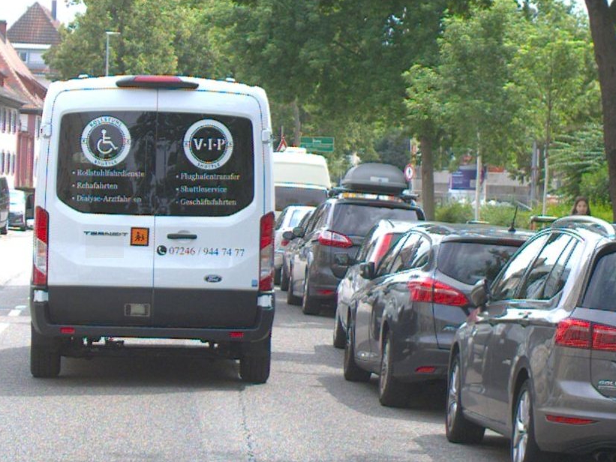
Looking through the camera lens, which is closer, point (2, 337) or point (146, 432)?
point (146, 432)

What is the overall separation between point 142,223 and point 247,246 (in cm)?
84

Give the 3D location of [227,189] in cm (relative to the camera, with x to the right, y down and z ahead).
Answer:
(-62, -32, 2006)

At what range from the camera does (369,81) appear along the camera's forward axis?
6719 cm

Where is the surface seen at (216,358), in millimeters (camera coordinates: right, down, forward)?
(-750, 1033, 21036)

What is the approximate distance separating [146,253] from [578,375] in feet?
20.1

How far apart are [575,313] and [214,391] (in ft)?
20.1

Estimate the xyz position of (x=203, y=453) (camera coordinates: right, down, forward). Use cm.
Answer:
(-62, 132, 1530)

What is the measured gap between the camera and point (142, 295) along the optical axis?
20.0 meters

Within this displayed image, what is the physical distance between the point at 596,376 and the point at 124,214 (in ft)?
21.0

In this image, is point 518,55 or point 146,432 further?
point 518,55

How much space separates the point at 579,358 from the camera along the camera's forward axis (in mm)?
14573

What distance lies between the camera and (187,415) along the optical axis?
58.9 feet

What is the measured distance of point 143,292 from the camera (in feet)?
65.5

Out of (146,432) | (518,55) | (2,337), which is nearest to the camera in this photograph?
(146,432)

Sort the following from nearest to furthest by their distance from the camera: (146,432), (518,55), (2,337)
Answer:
(146,432), (2,337), (518,55)

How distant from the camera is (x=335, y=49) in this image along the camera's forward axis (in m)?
65.6

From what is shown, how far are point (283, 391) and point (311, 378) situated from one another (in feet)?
5.86

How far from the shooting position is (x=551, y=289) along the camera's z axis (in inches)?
633

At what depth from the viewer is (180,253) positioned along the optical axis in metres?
20.0

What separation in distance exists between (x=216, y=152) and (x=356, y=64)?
4760 centimetres

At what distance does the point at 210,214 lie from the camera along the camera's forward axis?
1995cm
